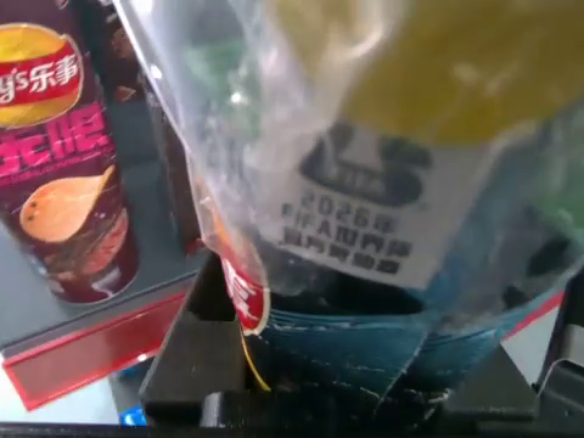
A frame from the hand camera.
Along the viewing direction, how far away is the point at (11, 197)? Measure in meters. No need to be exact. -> 0.18
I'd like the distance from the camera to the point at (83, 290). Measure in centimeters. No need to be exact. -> 23
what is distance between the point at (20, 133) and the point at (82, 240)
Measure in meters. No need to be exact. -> 0.07
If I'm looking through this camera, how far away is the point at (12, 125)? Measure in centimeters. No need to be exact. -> 16
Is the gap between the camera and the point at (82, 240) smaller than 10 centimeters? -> no
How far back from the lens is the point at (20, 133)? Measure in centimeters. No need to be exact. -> 16
